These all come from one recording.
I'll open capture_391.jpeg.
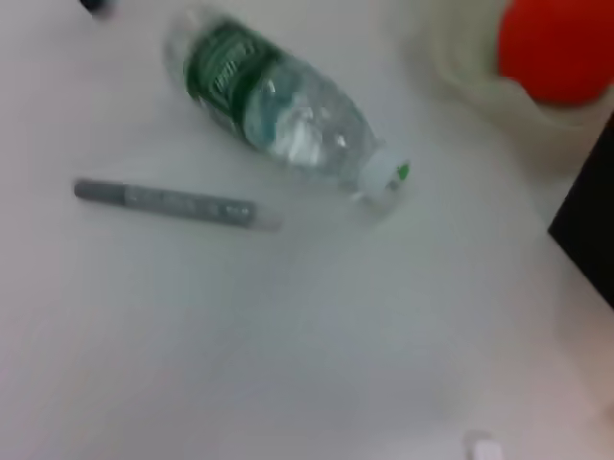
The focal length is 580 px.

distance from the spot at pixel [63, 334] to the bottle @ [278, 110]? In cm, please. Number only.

17.5

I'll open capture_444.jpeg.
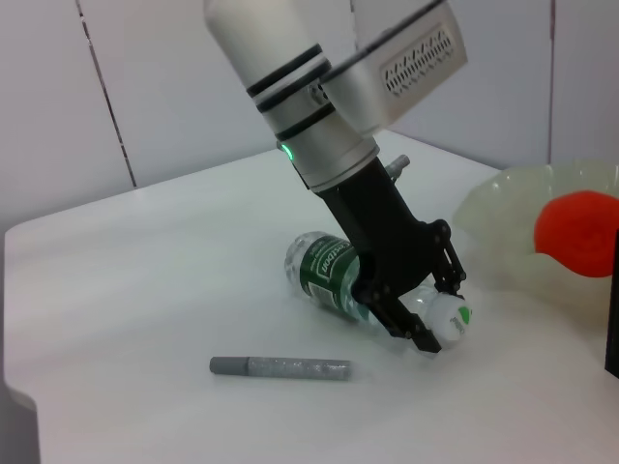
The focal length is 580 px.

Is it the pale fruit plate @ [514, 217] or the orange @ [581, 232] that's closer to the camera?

orange

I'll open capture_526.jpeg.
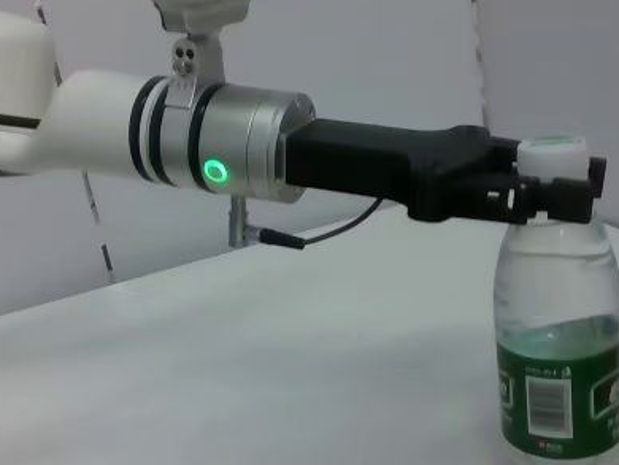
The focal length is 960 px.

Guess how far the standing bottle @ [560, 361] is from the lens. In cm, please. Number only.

44.5

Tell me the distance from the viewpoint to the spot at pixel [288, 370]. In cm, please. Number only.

68.0

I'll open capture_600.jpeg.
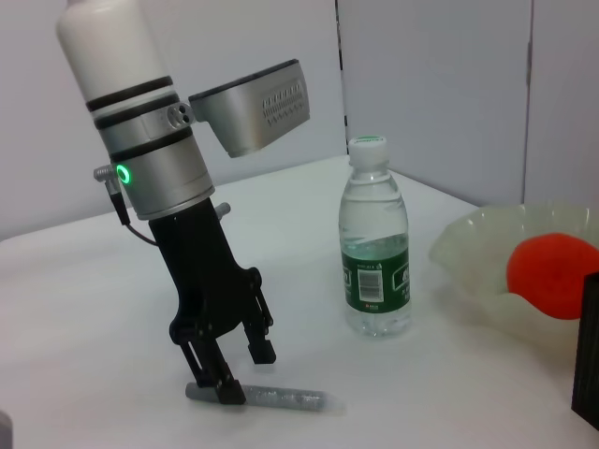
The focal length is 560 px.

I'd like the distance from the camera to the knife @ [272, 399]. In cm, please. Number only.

44.2

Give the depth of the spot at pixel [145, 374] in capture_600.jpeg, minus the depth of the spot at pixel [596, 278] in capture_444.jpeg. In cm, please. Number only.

6.8

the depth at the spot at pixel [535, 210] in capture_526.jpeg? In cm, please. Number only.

44.0

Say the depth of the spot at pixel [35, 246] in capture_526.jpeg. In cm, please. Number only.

89.0

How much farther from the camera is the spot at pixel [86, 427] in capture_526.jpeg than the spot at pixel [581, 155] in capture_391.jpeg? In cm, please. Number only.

26.6

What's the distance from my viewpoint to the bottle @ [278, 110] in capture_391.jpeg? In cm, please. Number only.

34.2

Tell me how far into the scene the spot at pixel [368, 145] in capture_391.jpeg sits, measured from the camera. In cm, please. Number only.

34.8

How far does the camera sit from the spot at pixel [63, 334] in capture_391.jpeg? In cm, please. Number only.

32.3

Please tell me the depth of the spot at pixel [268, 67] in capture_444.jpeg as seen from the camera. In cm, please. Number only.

34.9

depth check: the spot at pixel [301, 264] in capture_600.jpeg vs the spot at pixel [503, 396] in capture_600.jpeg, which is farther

spot at pixel [301, 264] in capture_600.jpeg

